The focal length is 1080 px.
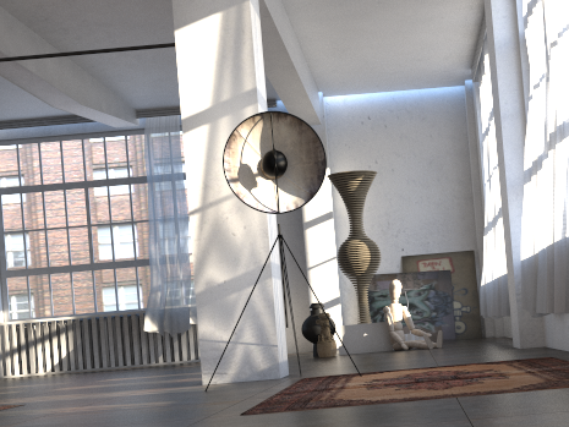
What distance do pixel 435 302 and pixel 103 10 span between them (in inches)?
280

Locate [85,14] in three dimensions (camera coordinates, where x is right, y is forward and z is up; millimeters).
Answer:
(-2131, 12339, 2141)

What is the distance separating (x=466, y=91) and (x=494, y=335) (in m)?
3.83

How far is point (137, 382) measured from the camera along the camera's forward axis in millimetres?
10099

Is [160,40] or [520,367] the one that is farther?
[160,40]

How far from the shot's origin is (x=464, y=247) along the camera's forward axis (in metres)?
16.9

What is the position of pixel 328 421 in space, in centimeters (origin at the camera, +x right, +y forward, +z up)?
(16, 401, -78)

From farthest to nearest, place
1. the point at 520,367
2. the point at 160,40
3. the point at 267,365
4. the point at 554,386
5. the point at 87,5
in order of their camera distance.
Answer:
the point at 160,40 → the point at 87,5 → the point at 267,365 → the point at 520,367 → the point at 554,386

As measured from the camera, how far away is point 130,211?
17556 mm

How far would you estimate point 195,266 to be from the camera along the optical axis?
8.32m

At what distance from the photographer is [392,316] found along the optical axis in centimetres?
1338

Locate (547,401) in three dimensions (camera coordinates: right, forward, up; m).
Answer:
(0.99, 3.96, -0.71)

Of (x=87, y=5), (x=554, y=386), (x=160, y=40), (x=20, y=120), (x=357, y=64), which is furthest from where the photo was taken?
(x=20, y=120)

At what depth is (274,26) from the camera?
11.4m

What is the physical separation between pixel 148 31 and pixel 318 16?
1.99 m

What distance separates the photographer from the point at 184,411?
5340 millimetres

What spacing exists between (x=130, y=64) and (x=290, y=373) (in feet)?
22.4

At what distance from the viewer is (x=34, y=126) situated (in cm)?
1760

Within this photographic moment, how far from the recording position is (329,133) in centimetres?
1735

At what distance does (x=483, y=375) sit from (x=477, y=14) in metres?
7.88

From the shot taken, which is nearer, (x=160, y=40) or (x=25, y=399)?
(x=25, y=399)

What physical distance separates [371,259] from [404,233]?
10.9 ft
